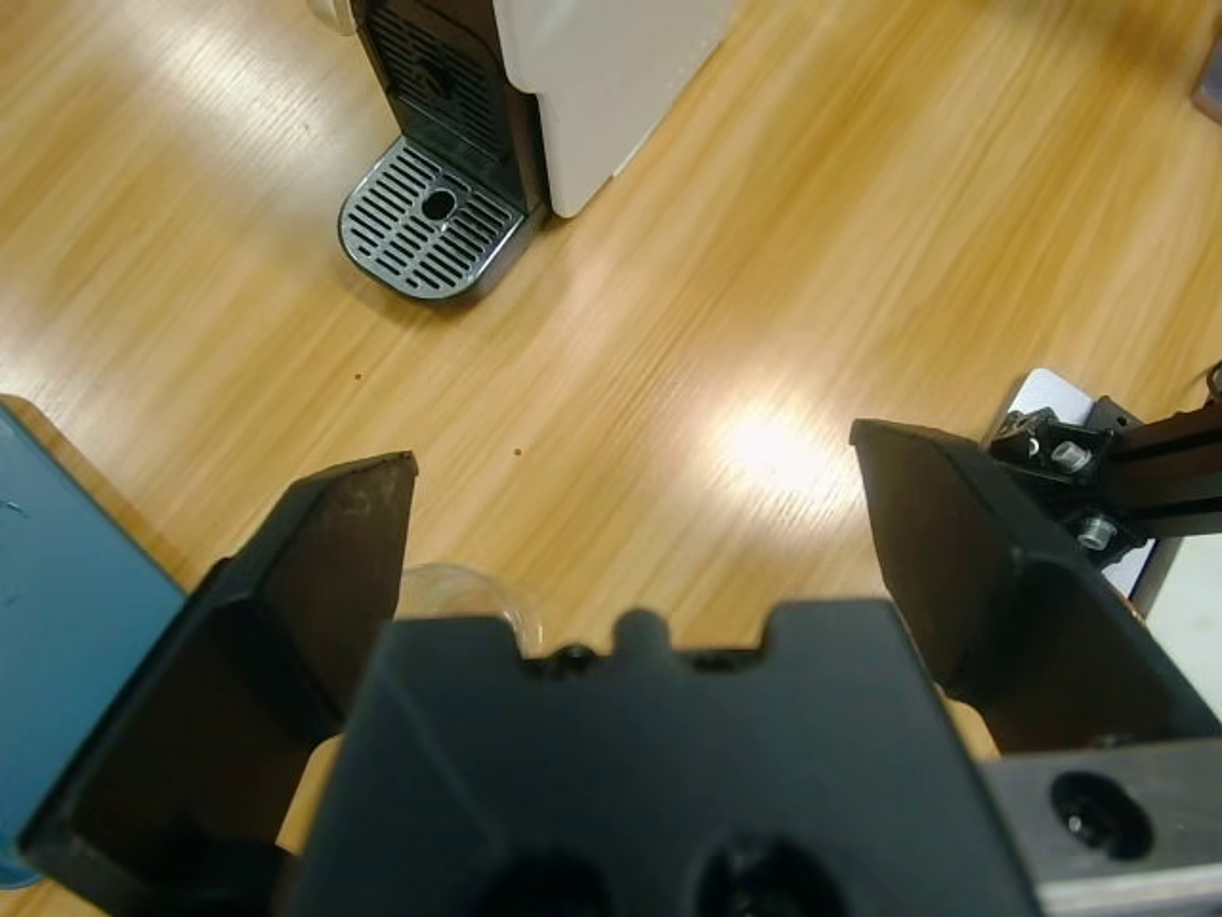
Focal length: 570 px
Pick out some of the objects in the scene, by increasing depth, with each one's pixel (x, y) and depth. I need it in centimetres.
- coffee machine: [510, 115]; 24.0 cm
- blue tray: [81, 604]; 28.6 cm

